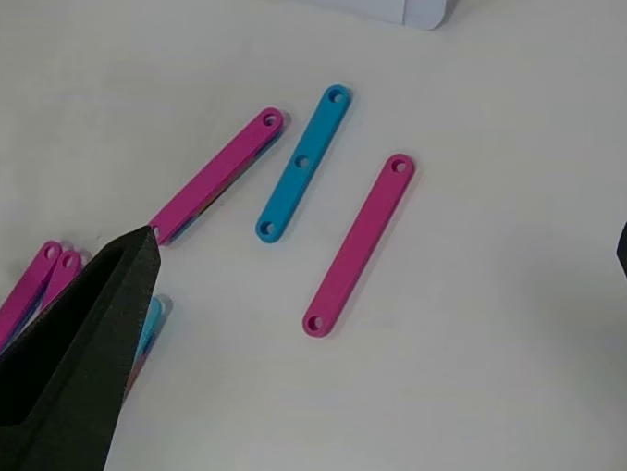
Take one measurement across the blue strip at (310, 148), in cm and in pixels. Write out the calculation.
Physical size ≈ 12.0 cm
Edge pixels: (263, 241), (343, 86)
Apparent size = √((343 − 263)² + (241 − 86)²) = 174 px
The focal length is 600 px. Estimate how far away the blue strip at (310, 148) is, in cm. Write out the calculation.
Distance from the camera = focal length × physical size ÷ apparent size = 600 × 12.0 ÷ 174 = 41.4 cm
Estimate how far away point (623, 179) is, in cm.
34.8
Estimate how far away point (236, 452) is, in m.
0.378
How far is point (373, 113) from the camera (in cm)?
40.9
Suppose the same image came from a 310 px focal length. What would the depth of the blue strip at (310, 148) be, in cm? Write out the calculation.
Distance from the camera = focal length × physical size ÷ apparent size = 310 × 12.0 ÷ 174 = 21.4 cm
